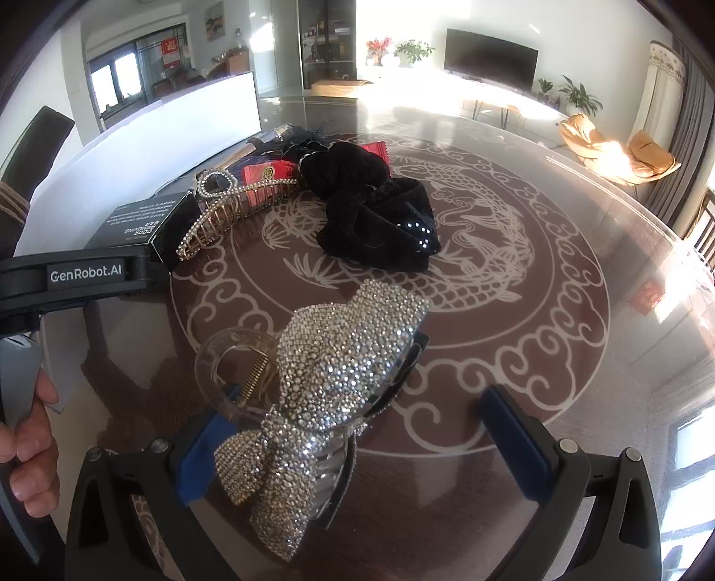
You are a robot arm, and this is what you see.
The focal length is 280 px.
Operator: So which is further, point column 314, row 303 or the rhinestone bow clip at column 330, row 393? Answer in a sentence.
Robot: Depth comparison of point column 314, row 303 and the rhinestone bow clip at column 330, row 393: the farther is point column 314, row 303.
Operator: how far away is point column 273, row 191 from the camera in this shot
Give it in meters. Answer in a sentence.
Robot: Point column 273, row 191 sits 0.191 meters from the camera.
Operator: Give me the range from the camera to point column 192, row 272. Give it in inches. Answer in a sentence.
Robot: Measured from the camera, point column 192, row 272 is 6.3 inches away.
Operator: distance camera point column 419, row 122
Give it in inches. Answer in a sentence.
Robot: Point column 419, row 122 appears at a camera distance of 13.8 inches.
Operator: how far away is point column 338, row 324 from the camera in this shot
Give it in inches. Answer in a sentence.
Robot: From the lens, point column 338, row 324 is about 3.4 inches away.
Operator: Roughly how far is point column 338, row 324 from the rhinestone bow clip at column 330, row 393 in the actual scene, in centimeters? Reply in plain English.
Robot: Straight-line distance, point column 338, row 324 to the rhinestone bow clip at column 330, row 393: 2.2 centimeters.
